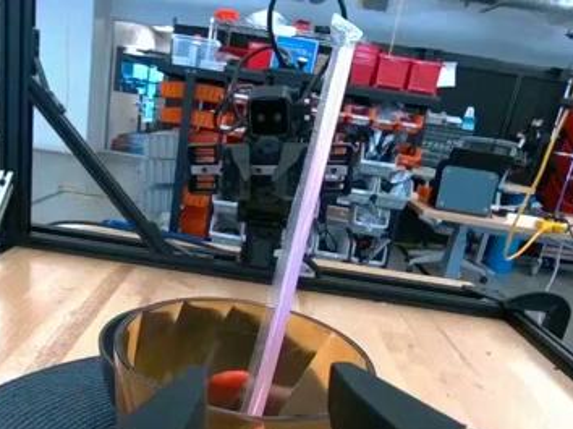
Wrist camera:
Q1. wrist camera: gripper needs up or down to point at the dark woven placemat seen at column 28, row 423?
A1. down

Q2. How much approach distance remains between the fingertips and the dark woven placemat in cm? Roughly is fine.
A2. 22 centimetres

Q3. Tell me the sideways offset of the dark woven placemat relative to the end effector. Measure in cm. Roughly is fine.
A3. left by 15 centimetres

